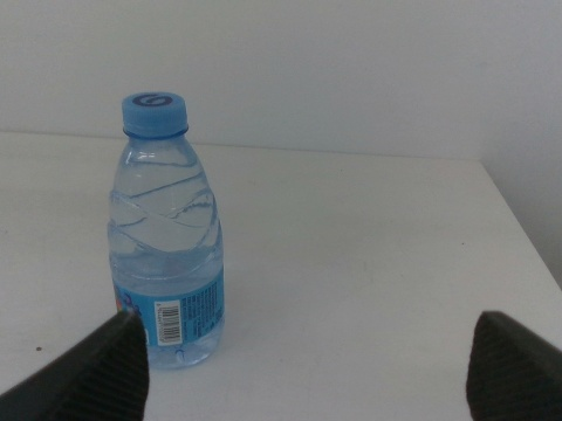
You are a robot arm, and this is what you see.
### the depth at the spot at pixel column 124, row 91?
0.626 m

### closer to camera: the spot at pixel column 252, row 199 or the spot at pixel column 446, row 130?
The spot at pixel column 252, row 199

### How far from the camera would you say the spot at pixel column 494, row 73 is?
0.590 m

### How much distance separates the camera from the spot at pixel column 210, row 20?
0.578 m

